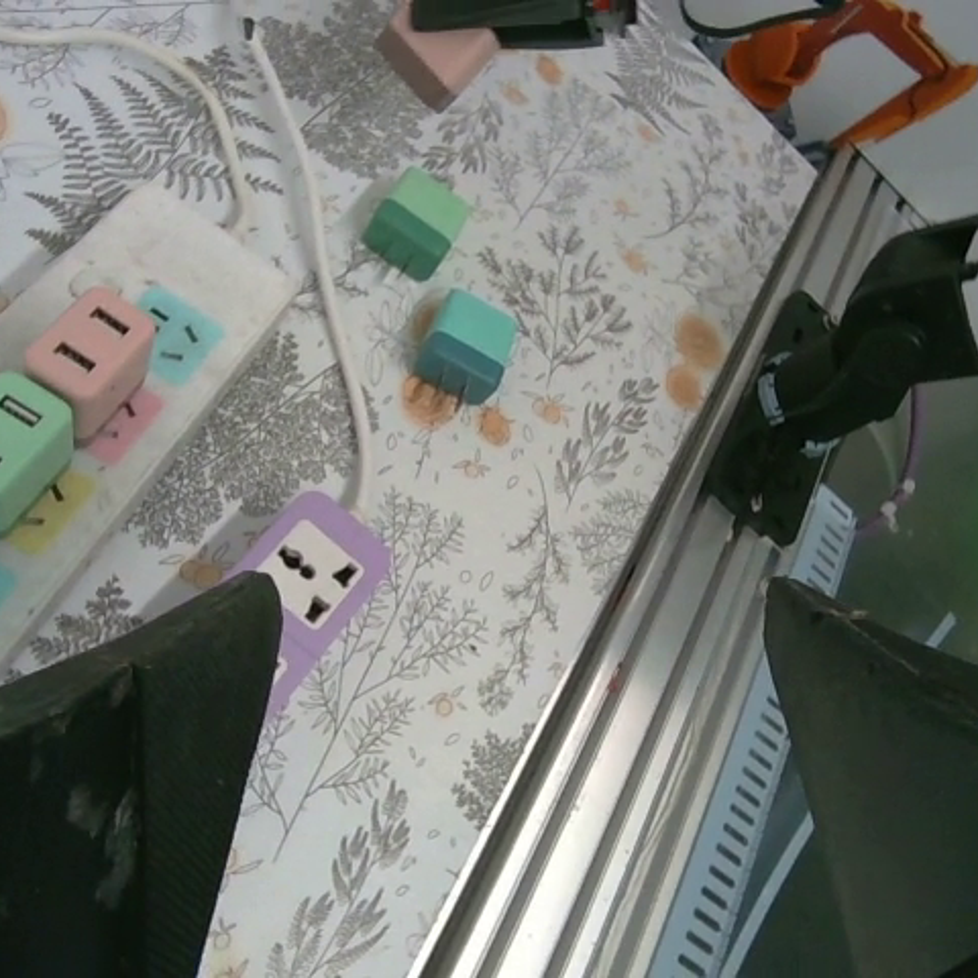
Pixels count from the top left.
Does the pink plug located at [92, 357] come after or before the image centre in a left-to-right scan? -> before
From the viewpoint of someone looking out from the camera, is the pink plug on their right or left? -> left
